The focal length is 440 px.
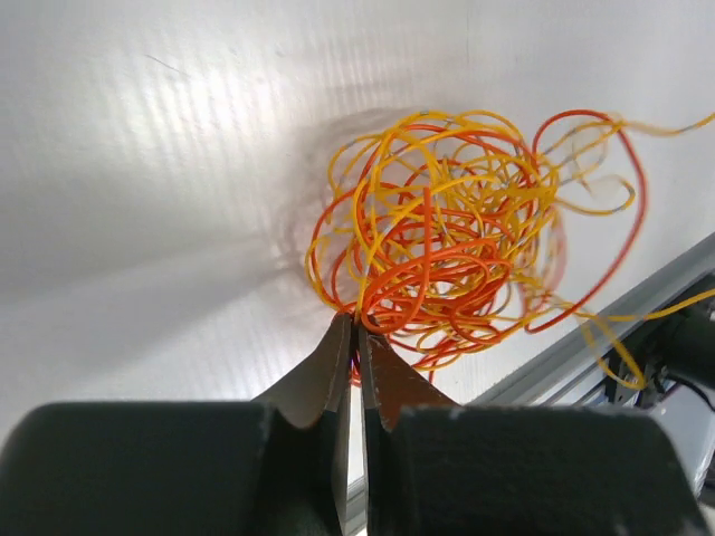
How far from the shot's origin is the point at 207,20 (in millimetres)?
128

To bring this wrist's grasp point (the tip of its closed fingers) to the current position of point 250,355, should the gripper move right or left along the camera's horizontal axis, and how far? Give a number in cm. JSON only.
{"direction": "left", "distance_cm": 4.1}

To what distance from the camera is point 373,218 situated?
0.158m

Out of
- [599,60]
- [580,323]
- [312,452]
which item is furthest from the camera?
[580,323]

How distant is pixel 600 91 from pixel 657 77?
0.224 ft

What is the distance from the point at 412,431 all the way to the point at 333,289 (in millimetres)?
149

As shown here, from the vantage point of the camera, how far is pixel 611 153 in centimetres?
28.0

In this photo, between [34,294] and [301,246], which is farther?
[301,246]

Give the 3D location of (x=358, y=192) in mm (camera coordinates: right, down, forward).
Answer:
(-1, -30, 159)

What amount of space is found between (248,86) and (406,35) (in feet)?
0.223

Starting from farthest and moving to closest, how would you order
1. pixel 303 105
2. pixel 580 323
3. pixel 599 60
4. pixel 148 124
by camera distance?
pixel 580 323 > pixel 599 60 > pixel 303 105 > pixel 148 124

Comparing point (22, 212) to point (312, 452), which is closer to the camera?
point (312, 452)

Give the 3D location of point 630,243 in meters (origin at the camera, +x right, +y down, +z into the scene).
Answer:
(0.210, -0.024, 0.337)

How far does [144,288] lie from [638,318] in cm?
40.7

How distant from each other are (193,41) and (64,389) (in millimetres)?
114

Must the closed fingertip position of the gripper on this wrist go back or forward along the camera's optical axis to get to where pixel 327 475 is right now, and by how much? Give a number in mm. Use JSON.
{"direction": "back", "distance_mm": 86}

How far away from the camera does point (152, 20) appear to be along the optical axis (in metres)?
0.121

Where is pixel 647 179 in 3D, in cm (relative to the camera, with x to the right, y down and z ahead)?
(21.2, -7.1, 32.0)

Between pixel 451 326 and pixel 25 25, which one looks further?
pixel 451 326

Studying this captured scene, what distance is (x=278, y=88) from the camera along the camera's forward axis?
146 millimetres

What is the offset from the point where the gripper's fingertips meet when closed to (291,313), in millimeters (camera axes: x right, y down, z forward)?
(-26, -2, 26)

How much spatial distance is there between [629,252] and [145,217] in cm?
34.6

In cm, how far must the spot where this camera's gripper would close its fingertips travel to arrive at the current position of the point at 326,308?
3.8

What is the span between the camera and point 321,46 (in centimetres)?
15.0

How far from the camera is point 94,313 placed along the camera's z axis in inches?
5.29

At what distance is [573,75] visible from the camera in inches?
9.22

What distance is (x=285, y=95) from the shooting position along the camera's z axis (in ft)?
0.486
